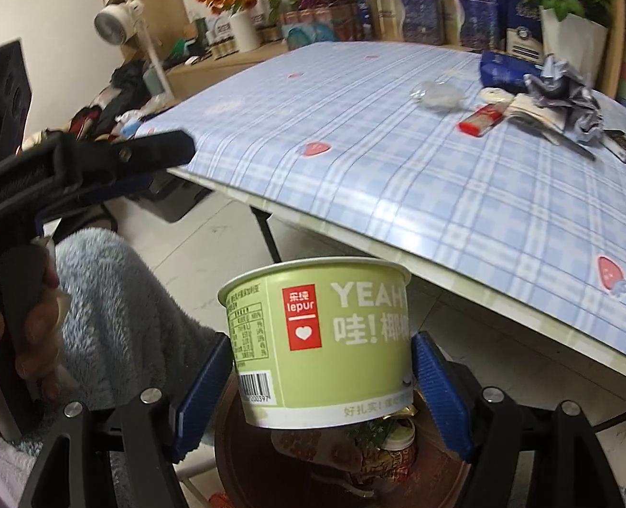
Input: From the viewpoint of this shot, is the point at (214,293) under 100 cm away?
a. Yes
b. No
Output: a
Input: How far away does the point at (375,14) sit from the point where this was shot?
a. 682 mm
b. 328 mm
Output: a
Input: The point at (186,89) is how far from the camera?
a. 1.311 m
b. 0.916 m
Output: a
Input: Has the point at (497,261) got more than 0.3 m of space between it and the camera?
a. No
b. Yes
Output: a
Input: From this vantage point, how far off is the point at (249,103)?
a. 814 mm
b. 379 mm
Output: b
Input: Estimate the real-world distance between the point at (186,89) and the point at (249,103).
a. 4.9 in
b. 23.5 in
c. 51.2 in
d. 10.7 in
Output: c
